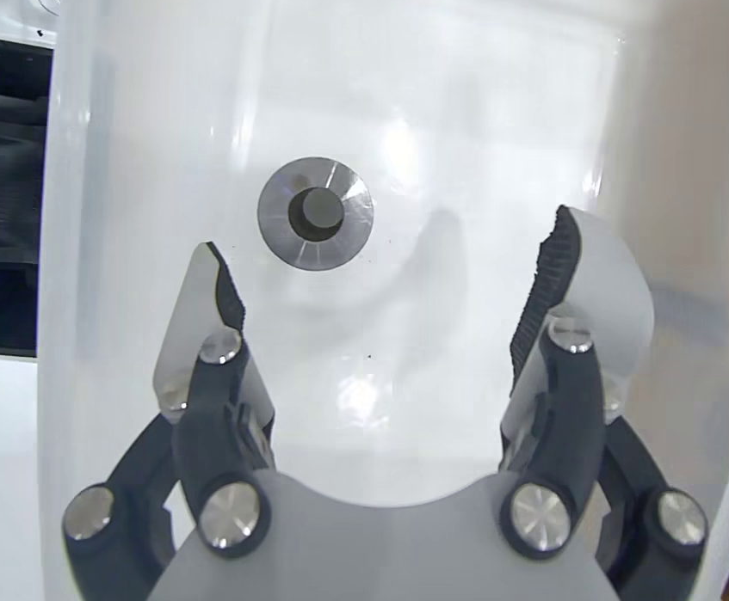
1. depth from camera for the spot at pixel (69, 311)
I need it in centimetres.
Depth: 10.2 centimetres.
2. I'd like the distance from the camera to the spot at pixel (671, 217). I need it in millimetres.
Approximately 141 millimetres.
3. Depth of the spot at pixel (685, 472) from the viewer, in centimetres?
Approximately 13.0 centimetres.
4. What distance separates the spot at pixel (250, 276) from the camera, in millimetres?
The depth is 193 millimetres.
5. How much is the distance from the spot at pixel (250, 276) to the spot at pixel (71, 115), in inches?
4.3 inches or so.
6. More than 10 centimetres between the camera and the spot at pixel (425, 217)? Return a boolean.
true
